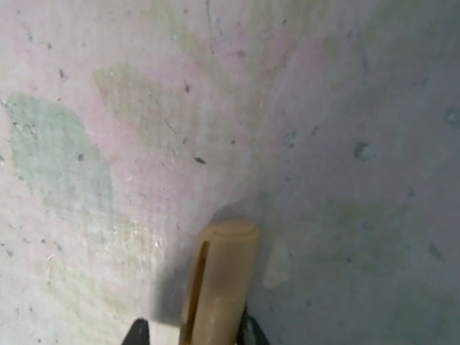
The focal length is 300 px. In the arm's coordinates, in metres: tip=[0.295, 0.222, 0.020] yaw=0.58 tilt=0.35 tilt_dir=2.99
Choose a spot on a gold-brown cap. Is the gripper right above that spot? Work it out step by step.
Gold-brown cap: pixel (217, 299)
Spot straight below the gripper: (186, 333)
Gap right in the image ~ 0.010 m
Gap up in the image ~ 0.015 m
Image right, in the arm's axes = (cos(yaw), sin(yaw)) = (cos(0.58), sin(0.58)) = (0.836, 0.548)
Image up, in the arm's axes = (-sin(yaw), cos(yaw)) = (-0.548, 0.836)
Move = gap right * image right + gap up * image up = 0.010 * (0.836, 0.548) + 0.015 * (-0.548, 0.836) = (0.000, 0.018) m
Target = tip + move = (0.295, 0.222) + (0.000, 0.018) = (0.295, 0.240) m
Distance to move = sqrt(0.000**2 + 0.018**2) = 0.018 m
Lined up (within 0.02 m)? 0.018 < 0.02, so yes
